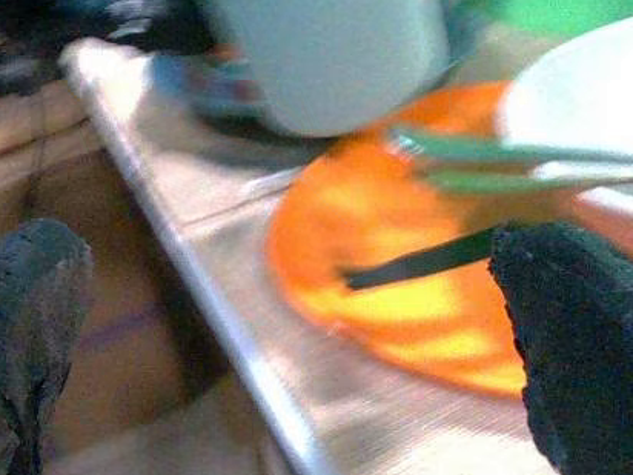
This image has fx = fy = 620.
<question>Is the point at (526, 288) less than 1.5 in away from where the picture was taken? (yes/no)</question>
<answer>no</answer>
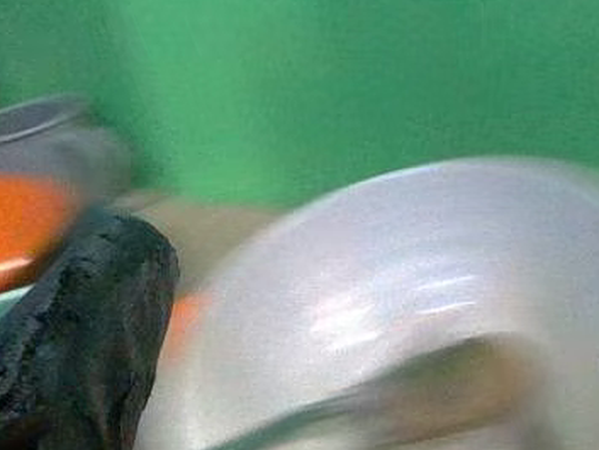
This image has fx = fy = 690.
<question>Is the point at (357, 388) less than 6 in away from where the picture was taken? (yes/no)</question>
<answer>no</answer>
